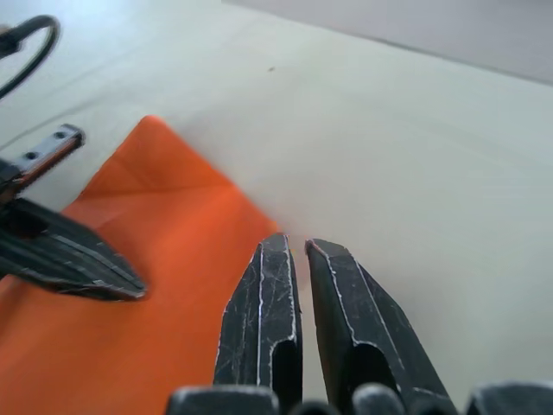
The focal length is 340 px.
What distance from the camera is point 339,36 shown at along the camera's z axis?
0.906ft

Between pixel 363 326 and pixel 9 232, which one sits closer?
pixel 363 326

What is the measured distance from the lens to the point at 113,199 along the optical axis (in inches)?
7.70

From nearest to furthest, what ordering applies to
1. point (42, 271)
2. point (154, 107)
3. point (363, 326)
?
1. point (363, 326)
2. point (42, 271)
3. point (154, 107)

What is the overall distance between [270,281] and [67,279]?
0.391 ft

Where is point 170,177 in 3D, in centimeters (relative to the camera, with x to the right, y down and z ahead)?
(-6.1, -1.6, 19.5)

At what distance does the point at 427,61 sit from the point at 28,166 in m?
0.256

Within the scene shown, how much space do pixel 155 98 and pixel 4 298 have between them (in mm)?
176

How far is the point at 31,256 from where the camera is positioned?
0.148m

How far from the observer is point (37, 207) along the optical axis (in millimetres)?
163

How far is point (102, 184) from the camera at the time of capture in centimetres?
19.9

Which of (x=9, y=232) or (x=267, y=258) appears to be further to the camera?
(x=9, y=232)

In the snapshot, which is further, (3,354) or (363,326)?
(3,354)

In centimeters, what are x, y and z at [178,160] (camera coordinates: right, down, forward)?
(-5.8, -2.6, 19.7)

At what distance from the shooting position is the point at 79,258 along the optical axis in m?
0.152

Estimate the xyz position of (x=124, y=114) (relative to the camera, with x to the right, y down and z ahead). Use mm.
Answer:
(-123, -73, 271)

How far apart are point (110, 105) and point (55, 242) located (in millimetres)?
168

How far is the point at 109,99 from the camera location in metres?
0.289

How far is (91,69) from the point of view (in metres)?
0.328

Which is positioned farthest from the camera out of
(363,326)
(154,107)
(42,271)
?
(154,107)

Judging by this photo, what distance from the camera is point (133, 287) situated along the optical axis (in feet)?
0.512

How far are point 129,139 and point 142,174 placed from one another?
0.025m

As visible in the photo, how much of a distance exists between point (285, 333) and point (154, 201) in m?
0.151
